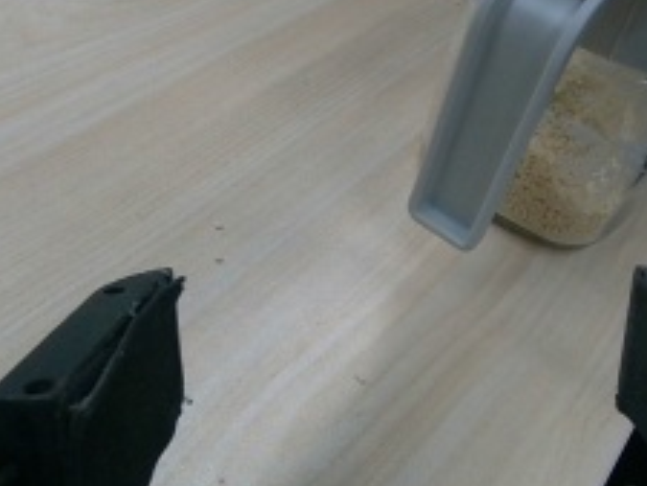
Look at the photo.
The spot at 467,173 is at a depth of 157 millimeters.
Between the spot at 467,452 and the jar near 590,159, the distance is 88 millimeters.
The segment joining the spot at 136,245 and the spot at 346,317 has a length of 65 millimeters.
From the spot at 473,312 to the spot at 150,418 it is 119 millimeters.
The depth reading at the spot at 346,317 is 178 millimeters.
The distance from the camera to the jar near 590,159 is 173 millimeters.
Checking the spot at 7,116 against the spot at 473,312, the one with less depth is the spot at 473,312.
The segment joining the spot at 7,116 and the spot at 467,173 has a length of 154 millimeters.
